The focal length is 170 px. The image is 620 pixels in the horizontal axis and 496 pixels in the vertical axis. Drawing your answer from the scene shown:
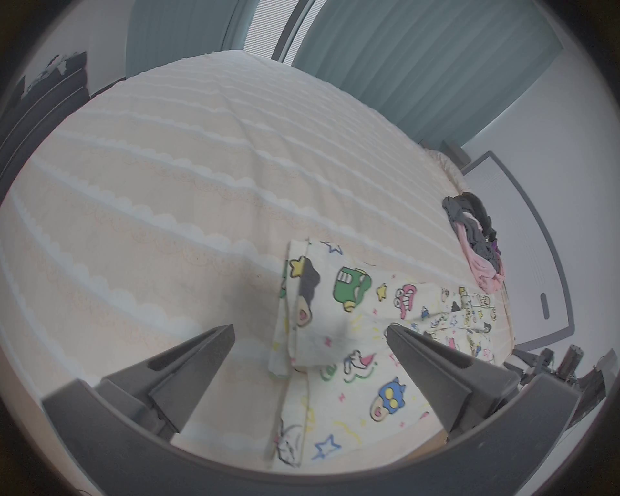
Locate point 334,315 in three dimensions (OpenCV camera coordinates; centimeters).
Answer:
(2.1, 5.6, 13.3)

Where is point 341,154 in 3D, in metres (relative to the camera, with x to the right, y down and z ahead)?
(0.064, -0.193, 0.314)

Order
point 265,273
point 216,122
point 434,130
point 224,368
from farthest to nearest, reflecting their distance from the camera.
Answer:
1. point 434,130
2. point 216,122
3. point 265,273
4. point 224,368

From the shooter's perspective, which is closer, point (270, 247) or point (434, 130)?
point (270, 247)

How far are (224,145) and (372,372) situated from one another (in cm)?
32.1

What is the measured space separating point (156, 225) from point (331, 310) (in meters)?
0.17

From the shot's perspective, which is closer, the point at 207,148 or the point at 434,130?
the point at 207,148

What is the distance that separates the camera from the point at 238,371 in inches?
4.04

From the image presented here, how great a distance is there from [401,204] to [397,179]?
0.370 feet

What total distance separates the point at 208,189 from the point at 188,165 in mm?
49

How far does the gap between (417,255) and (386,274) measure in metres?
0.14

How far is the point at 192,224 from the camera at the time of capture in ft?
0.44

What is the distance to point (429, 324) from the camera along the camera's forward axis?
7.72 inches

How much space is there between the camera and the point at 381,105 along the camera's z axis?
102.0cm

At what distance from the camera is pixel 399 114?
1.05 m

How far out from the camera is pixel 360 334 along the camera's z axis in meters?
0.14

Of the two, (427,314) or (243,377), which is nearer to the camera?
(243,377)

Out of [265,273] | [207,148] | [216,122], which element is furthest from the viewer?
[216,122]

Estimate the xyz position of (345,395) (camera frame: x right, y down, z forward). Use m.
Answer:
(0.031, 0.128, 0.114)

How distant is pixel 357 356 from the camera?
0.396 feet

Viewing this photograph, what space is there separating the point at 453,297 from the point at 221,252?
414 millimetres

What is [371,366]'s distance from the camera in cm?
14.0

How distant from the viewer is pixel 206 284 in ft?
0.40
